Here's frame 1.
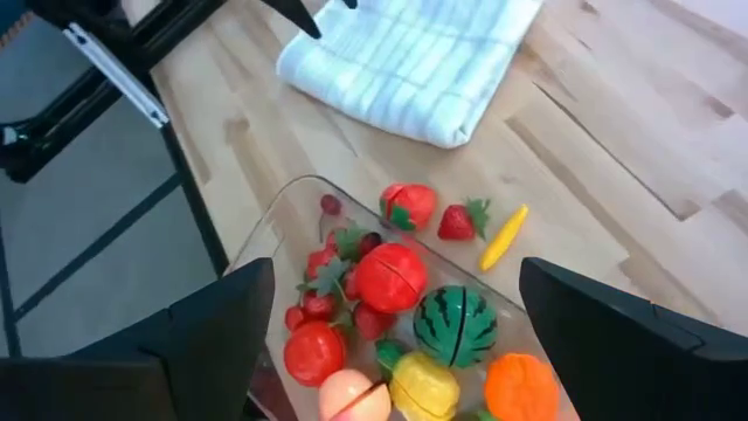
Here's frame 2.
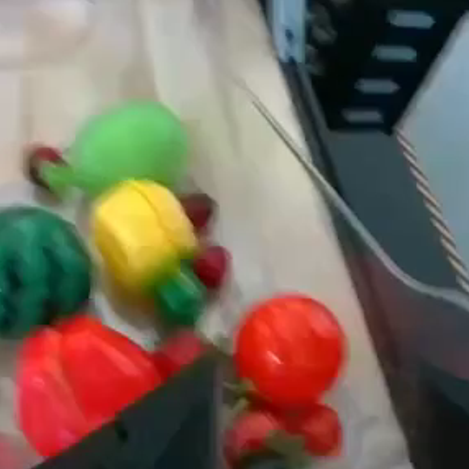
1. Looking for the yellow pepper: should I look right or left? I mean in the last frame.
left
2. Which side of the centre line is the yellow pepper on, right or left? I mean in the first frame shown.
right
